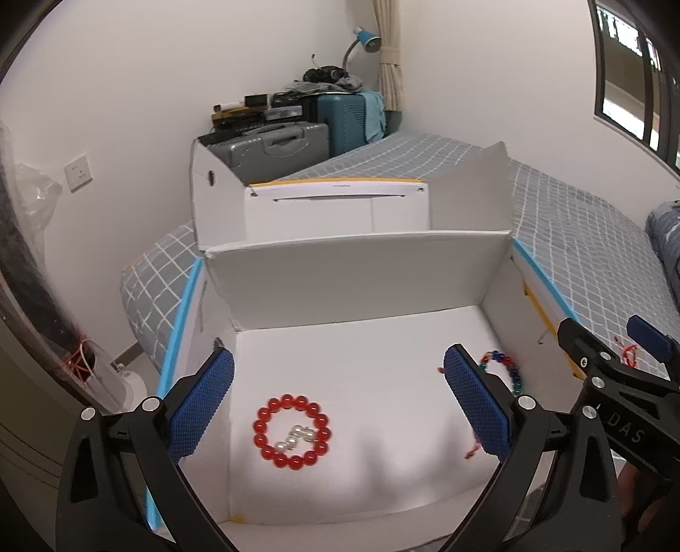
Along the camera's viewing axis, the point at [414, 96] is 104 cm out.
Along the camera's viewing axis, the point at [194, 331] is 18 cm out.
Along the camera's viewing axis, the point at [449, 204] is 40 cm out.
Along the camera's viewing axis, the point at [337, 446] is 20 cm out.
